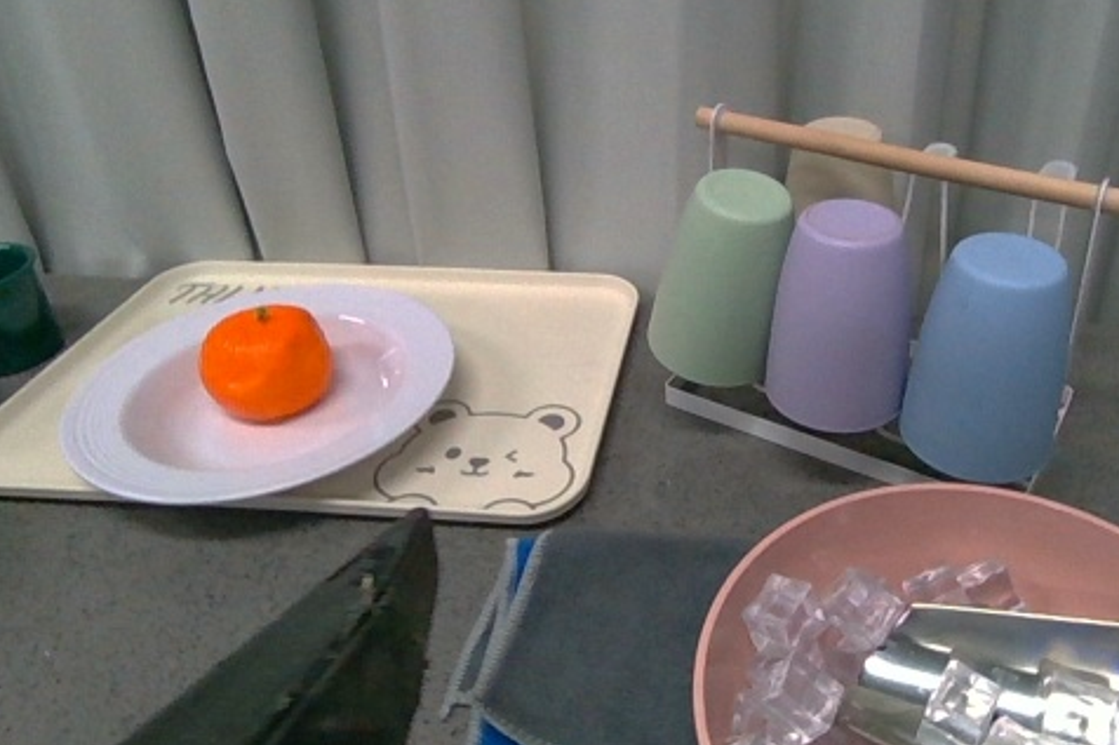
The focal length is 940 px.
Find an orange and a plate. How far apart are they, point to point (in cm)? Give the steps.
Orange: pixel (264, 360), depth ~ 55.5 cm
Plate: pixel (144, 435), depth ~ 54.8 cm
Difference in the image plane ~ 8.1 cm
Depth difference = 55.5 - 54.8 = 0.7 cm
Distance = sqrt(difference in the image plane**2 + depth difference**2) = sqrt(8.1**2 + 0.7**2) = 8.1 cm
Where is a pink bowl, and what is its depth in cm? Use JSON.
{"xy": [1075, 565], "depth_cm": 37.6}
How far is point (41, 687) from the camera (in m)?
0.419
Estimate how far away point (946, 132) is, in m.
0.670
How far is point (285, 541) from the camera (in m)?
0.502
